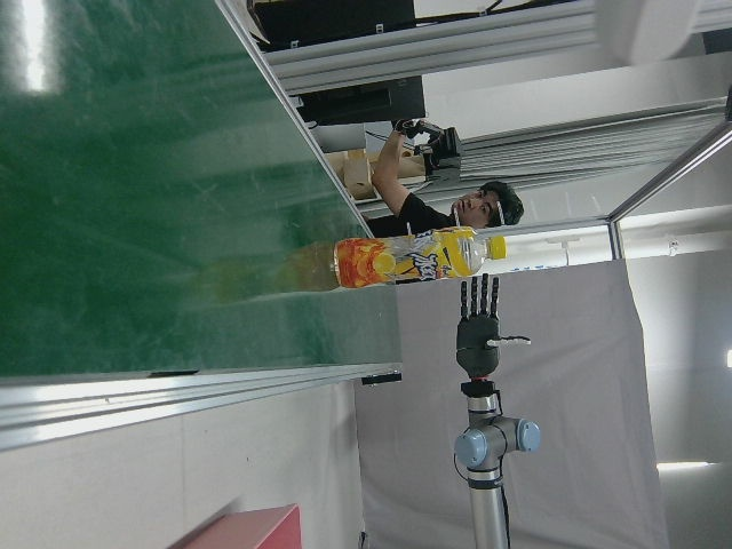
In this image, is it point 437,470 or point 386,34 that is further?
point 437,470

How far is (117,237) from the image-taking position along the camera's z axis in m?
0.214

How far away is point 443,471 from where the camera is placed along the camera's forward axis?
1721mm

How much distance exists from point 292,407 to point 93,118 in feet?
3.115

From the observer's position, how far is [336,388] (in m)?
1.534

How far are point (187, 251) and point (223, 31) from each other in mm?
183

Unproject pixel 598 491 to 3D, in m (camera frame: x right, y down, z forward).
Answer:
(0.714, 0.672, 1.628)

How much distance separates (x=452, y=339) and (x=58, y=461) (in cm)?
143.2

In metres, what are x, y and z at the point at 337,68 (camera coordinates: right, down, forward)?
(-0.037, -0.260, 0.665)

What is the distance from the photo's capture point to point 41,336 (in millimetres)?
170

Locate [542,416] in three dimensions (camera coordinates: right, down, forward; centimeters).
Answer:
(55.9, 45.6, 168.5)

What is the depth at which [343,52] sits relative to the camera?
0.655m

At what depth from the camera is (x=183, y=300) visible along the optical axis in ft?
0.868

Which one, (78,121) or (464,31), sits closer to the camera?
(78,121)

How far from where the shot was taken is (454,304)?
178.7cm

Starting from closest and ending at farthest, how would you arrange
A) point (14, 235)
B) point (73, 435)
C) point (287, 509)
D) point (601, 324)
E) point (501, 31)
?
point (14, 235) → point (73, 435) → point (501, 31) → point (287, 509) → point (601, 324)

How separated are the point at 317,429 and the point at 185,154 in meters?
1.078

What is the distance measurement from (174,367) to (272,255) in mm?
179

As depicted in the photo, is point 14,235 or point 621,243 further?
point 621,243

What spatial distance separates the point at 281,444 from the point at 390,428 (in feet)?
2.680

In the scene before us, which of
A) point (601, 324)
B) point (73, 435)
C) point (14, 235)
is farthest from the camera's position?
point (601, 324)

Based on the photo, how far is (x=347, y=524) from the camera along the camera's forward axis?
1.486 metres

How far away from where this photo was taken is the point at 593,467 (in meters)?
1.640
